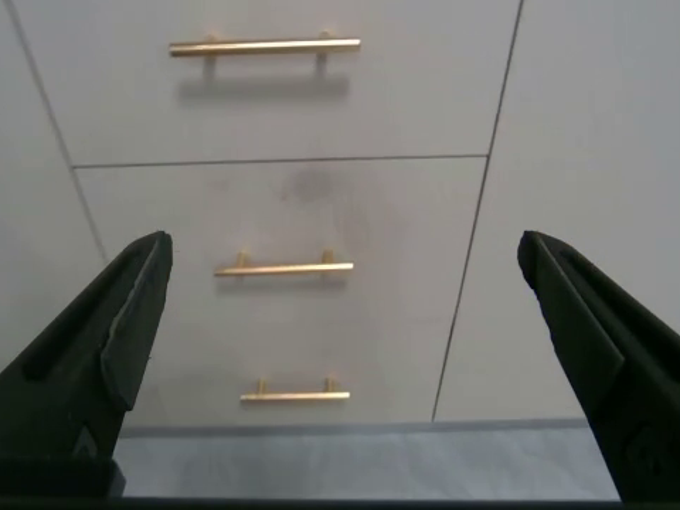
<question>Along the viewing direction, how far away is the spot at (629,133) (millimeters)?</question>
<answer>455</answer>
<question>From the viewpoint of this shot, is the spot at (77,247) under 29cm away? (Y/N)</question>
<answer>N</answer>
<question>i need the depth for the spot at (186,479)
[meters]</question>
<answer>0.727</answer>
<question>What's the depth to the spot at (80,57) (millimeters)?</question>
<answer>364</answer>
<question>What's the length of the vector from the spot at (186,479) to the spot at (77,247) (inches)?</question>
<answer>17.5</answer>
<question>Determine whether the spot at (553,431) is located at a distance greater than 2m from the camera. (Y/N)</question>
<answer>N</answer>
